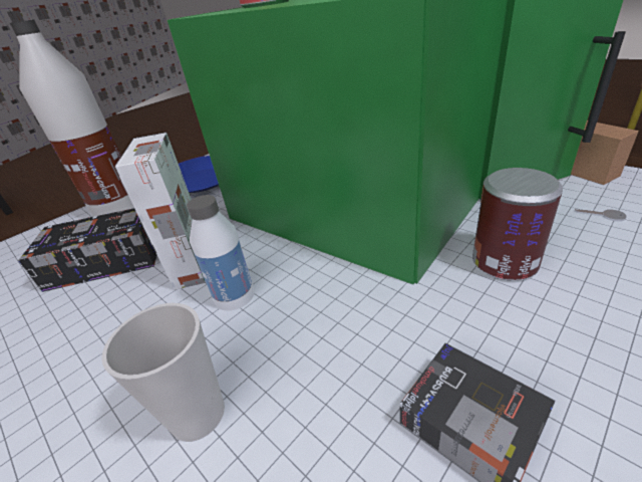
In camera coordinates, pixel x=479, y=246 has a depth of 41.8 cm.
The camera is separated from the box at x=88, y=250 by 48.6 cm.
Of the pair pixel x=197, y=164 and the can at x=515, y=222, the one farther out is pixel x=197, y=164.
Of the two, the bottle at x=219, y=254 and pixel x=102, y=479, the one nearest the camera is pixel x=102, y=479.
Pixel x=3, y=433 is at a depth of 33.4 cm.
Straight-line distance, pixel x=197, y=164 to the bottle at x=219, y=254: 48.7 cm.
The range from the camera to pixel x=222, y=424 is 31.6 cm.
